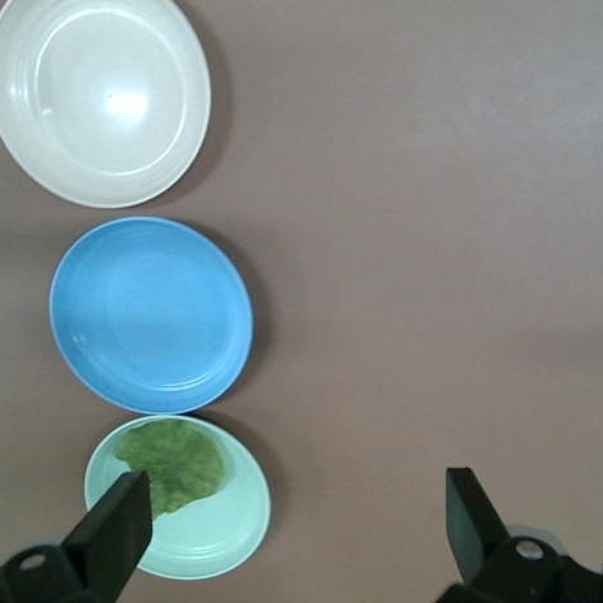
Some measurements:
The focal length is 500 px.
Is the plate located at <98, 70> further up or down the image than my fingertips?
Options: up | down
up
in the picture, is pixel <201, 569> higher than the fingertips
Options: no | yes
no
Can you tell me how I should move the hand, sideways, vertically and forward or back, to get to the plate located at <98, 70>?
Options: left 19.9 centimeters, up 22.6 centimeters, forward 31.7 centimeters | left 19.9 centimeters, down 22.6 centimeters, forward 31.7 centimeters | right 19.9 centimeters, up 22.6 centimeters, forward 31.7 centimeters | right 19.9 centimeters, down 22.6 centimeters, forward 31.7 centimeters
left 19.9 centimeters, up 22.6 centimeters, forward 31.7 centimeters
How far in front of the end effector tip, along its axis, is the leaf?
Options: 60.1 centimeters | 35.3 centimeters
35.3 centimeters
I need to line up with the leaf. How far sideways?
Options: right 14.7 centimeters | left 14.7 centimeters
left 14.7 centimeters
